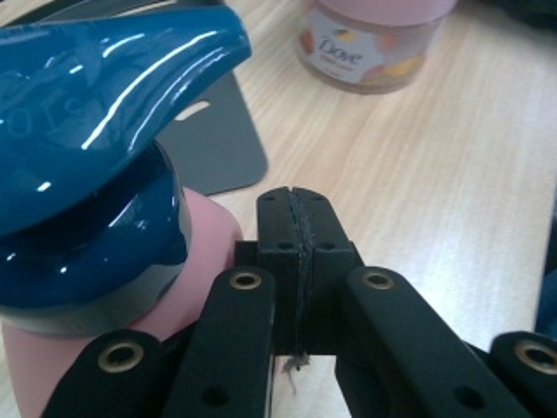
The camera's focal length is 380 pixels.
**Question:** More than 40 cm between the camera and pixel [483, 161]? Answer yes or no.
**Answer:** No.

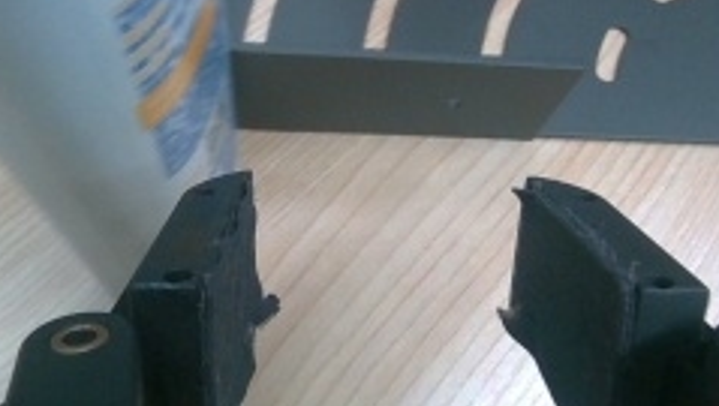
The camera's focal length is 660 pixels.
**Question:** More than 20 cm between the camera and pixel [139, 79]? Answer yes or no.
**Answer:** No.

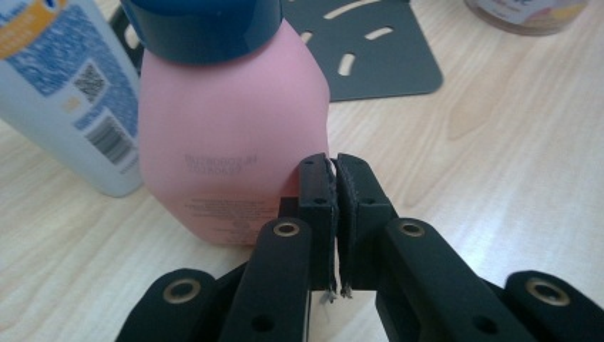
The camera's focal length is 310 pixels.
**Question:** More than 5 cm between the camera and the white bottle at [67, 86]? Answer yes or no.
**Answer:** Yes.

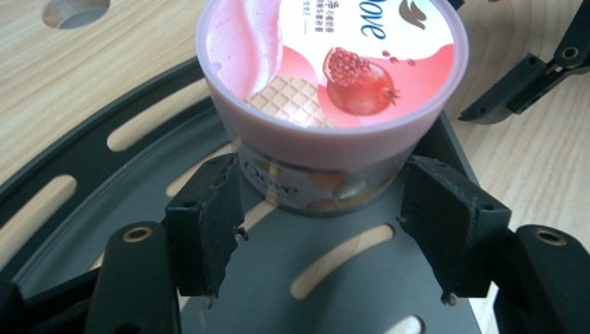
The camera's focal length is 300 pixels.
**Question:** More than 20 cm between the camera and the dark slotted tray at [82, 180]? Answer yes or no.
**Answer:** No.

